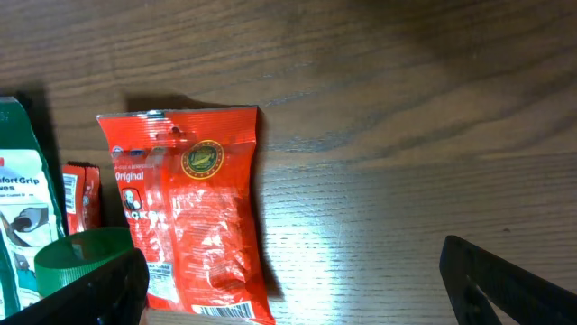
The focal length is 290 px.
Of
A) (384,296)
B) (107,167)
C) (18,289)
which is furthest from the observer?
(18,289)

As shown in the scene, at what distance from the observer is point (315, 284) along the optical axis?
21.9 centimetres

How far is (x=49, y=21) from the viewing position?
22.3cm

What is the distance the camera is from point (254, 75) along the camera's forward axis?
196 millimetres

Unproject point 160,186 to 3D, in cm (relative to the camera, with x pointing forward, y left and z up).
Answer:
(19.2, 8.2, -1.6)

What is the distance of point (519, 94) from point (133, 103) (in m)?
0.255

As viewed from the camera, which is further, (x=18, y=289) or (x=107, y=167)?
(x=18, y=289)

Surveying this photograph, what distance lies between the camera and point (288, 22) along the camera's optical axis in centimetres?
18.4

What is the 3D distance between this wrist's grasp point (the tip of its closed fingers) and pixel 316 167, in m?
0.111

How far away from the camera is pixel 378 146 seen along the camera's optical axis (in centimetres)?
18.7

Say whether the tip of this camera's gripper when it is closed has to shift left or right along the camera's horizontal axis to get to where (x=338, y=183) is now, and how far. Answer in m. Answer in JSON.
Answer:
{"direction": "right", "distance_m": 0.036}

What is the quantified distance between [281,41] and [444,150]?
12.3 centimetres

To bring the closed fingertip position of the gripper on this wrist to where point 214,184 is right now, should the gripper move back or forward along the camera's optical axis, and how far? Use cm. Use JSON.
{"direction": "forward", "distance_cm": 9.2}

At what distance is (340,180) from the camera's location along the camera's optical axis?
198 mm

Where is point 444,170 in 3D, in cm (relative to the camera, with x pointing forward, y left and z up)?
(18.2, -9.9, -0.5)

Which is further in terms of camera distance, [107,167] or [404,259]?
[107,167]

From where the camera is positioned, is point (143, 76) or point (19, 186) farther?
point (19, 186)

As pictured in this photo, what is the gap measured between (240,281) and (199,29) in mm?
174

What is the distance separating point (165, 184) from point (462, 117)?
0.623 feet

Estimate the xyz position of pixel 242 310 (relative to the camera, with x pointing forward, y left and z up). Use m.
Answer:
(0.204, 0.030, -0.104)

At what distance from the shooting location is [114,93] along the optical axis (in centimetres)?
22.3

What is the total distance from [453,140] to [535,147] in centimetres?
4.4

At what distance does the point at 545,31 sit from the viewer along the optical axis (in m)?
0.155

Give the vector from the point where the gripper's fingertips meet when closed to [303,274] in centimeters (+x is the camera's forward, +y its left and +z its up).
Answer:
(12.4, -1.3, -5.0)

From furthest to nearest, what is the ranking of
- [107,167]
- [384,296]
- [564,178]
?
1. [107,167]
2. [384,296]
3. [564,178]

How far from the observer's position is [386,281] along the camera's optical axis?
0.673 feet

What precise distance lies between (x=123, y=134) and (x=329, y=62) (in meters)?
0.150
